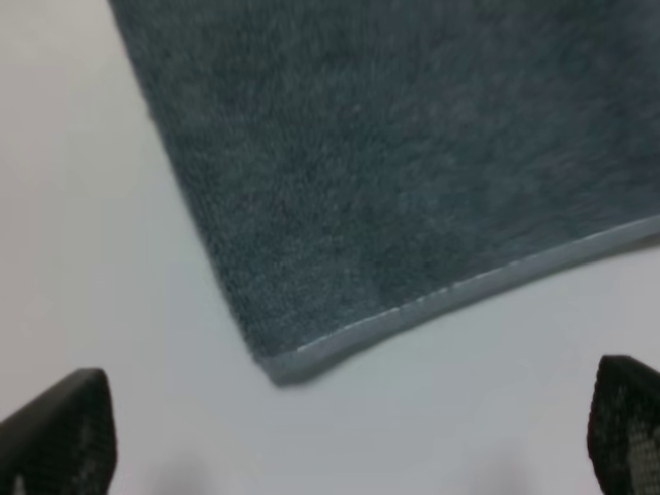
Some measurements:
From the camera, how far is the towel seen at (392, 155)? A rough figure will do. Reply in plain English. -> The distance between the lens and the towel seen at (392, 155) is 8 inches.
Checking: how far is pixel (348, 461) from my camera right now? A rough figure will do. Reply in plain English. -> In camera coordinates, pixel (348, 461) has a depth of 8 inches.
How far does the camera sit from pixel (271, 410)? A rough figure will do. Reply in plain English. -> Pixel (271, 410) has a depth from the camera of 8 inches.
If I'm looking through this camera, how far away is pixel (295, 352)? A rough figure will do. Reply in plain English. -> In this image, the depth of pixel (295, 352) is roughly 7 inches.
